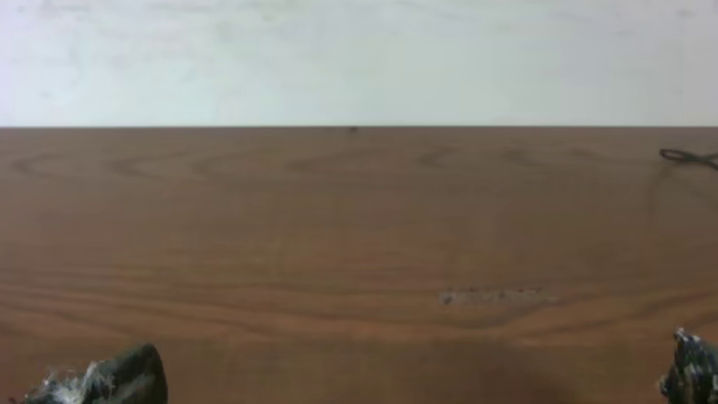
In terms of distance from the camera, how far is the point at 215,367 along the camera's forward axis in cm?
31.4

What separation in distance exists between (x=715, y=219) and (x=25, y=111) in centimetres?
77.6

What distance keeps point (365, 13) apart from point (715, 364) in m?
0.533

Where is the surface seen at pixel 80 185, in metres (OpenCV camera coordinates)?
(-0.278, -0.016, 0.531)

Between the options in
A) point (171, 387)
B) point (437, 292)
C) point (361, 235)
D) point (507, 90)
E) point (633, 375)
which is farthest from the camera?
point (507, 90)

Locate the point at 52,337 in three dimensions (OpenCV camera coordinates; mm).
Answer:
(-201, 90, 348)

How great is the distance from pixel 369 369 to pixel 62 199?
1.212 feet

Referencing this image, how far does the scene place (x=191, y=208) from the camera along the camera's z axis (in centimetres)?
47.8

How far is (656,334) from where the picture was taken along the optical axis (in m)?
0.303

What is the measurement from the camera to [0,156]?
607mm

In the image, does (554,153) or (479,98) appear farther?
(479,98)

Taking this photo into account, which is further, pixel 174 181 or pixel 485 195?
pixel 174 181

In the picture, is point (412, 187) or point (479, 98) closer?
point (412, 187)

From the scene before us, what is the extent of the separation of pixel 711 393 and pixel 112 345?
13.58 inches

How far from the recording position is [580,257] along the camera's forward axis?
37.4 cm

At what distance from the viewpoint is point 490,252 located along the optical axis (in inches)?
15.30

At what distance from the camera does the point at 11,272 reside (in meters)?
0.413

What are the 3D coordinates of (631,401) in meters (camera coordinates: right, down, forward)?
(0.152, 0.111, 0.263)

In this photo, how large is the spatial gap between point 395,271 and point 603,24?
370 mm

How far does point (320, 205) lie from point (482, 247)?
15.5 centimetres

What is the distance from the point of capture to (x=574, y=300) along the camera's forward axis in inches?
13.18

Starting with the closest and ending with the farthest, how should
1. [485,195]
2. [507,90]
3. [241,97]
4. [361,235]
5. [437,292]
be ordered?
[437,292], [361,235], [485,195], [507,90], [241,97]

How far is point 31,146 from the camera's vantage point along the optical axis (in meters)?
0.624
